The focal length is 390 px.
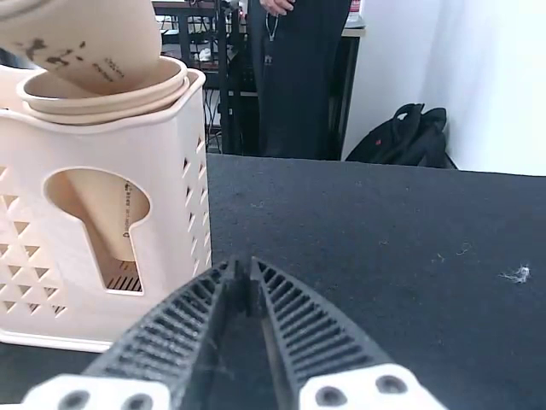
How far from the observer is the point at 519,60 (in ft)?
3.51

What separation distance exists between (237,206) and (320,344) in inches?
13.09

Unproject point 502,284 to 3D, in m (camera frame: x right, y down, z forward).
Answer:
(0.209, 0.075, 0.348)

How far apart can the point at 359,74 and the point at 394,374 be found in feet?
5.98

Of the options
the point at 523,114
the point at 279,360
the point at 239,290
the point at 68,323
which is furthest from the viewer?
the point at 523,114

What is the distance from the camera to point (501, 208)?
0.44 m

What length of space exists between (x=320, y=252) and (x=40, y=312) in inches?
8.89

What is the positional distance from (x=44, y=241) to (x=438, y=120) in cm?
150.7

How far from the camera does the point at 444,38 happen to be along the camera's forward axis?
149.3cm

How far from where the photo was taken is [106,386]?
0.07 m

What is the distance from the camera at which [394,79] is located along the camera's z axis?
1.73m

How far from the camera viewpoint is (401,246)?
376 mm

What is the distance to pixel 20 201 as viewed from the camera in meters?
0.19

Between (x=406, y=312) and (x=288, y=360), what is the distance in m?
0.25

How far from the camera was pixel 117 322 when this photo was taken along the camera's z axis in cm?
23.7

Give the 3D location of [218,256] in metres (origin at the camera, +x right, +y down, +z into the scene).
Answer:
(-0.045, 0.051, 0.350)

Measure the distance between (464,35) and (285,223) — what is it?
4.276 ft

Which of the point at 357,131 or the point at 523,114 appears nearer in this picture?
the point at 523,114

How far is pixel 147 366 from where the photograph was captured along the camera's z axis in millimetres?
84

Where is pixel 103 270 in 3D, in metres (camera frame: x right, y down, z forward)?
(-0.091, 0.039, 0.216)

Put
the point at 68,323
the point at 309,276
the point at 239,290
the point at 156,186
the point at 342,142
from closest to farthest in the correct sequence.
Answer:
1. the point at 239,290
2. the point at 156,186
3. the point at 68,323
4. the point at 309,276
5. the point at 342,142

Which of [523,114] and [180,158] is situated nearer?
[180,158]

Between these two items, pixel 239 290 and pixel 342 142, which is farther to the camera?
pixel 342 142
